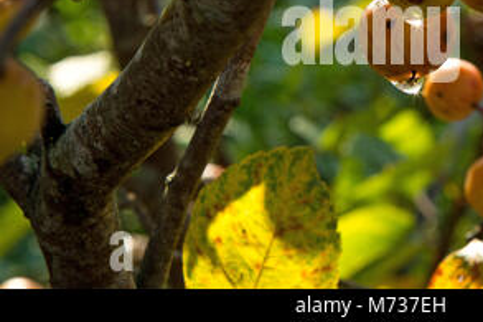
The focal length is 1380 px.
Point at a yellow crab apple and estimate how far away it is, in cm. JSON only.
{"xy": [403, 42], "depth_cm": 39.8}
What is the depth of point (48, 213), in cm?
38.9
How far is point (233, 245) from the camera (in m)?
0.404
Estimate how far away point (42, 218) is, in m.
0.392
